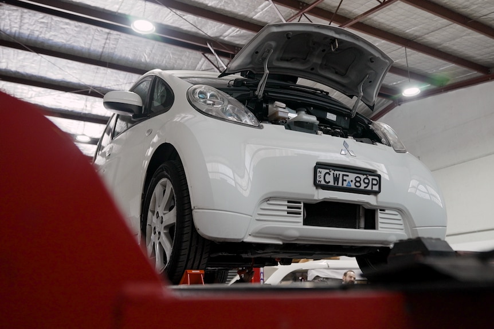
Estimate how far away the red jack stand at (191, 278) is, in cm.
225.0
